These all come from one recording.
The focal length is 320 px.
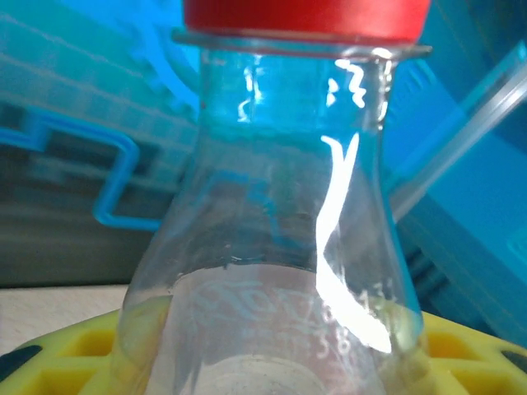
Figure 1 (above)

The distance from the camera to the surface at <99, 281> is 54.8 cm.
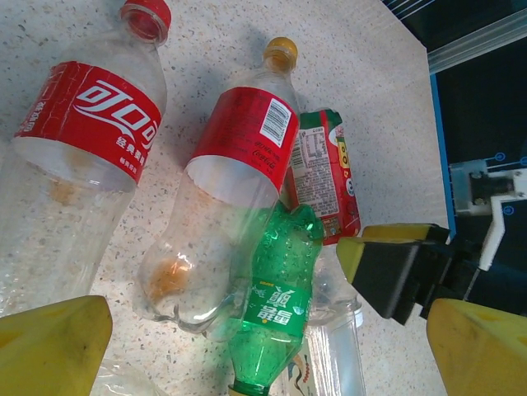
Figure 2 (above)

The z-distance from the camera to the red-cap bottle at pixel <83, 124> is 15.1 cm.
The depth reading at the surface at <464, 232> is 67.5 cm.
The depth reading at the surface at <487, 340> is 7.0 cm.
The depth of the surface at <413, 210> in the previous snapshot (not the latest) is 81.2 cm.
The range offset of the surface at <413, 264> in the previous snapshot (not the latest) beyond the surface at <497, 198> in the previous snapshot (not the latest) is 10.5 cm.
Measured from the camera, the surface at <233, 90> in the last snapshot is 23.7 cm away.
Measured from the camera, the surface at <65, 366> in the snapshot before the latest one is 5.8 cm away.
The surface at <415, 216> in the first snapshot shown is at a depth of 80.6 cm.
